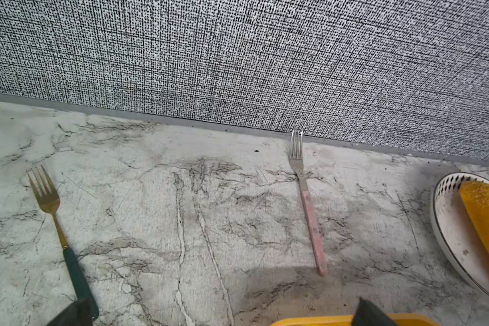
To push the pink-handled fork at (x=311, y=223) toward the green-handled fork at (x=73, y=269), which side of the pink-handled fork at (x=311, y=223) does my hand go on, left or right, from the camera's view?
right
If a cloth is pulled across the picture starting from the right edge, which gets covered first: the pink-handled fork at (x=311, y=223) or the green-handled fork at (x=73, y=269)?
the pink-handled fork
